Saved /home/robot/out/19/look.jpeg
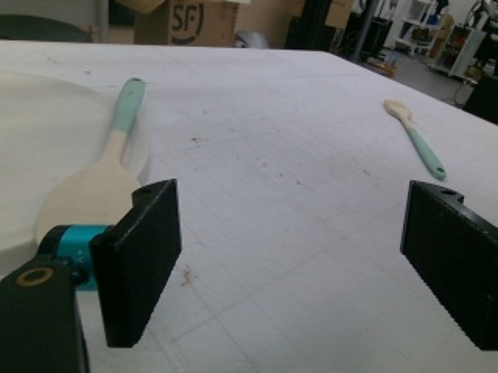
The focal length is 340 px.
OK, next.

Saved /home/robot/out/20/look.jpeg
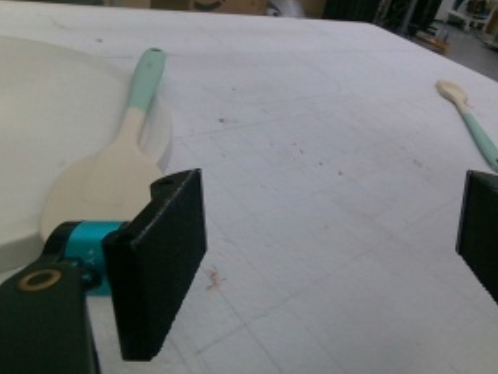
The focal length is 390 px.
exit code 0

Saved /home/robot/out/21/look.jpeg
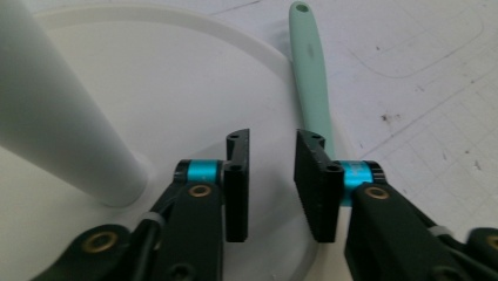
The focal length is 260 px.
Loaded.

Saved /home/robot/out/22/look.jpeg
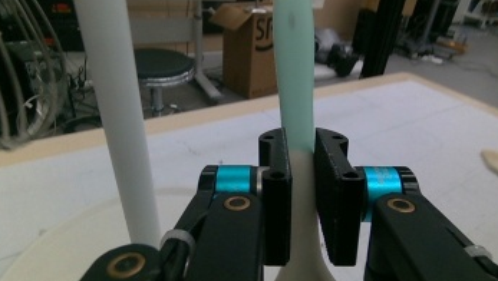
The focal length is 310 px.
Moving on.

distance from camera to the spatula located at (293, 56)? Its depth is about 4.0 inches.
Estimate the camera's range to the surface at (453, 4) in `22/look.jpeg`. Estimated at 121.5 inches.
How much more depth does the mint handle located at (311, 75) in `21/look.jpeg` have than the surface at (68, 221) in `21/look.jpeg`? Around 1.4 inches, I think.
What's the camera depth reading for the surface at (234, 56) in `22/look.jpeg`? It's about 75.1 inches away.
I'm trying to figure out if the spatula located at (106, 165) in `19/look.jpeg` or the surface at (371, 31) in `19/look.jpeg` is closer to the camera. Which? Looks like the spatula located at (106, 165) in `19/look.jpeg`.
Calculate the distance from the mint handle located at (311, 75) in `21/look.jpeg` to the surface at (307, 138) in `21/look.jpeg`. Close to 2.0 inches.
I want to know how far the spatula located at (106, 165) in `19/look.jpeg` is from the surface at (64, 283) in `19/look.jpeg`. About 5.4 inches.
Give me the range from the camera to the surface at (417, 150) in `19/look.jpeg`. The depth is 13.7 inches.
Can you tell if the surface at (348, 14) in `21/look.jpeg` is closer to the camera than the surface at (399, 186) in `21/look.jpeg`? no
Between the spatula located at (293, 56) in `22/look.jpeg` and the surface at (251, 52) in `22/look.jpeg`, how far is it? It comes to 68.9 inches.
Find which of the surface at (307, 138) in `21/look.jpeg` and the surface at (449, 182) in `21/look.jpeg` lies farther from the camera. Looks like the surface at (449, 182) in `21/look.jpeg`.
